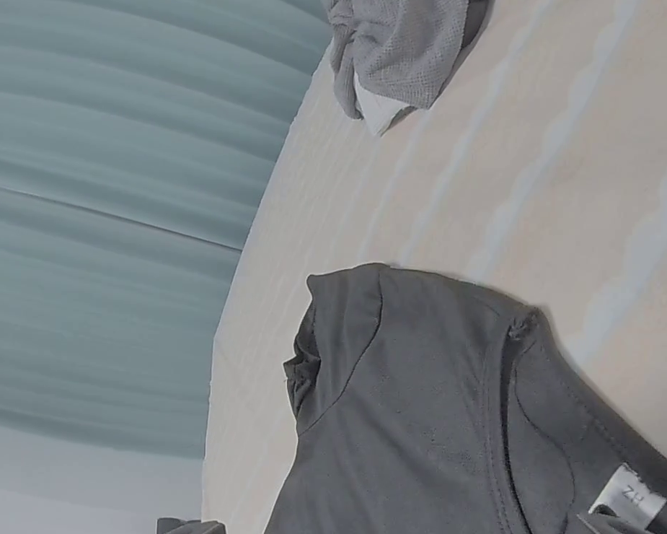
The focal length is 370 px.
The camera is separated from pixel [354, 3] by 32 centimeters.
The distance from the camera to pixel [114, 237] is 156 centimeters.
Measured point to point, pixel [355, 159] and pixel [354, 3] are 18 centimeters apart.
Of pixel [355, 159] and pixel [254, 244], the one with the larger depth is pixel [254, 244].
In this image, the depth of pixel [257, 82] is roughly 138 centimeters.
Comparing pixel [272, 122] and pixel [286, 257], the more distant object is pixel [272, 122].
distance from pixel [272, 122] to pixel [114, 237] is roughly 83 centimeters
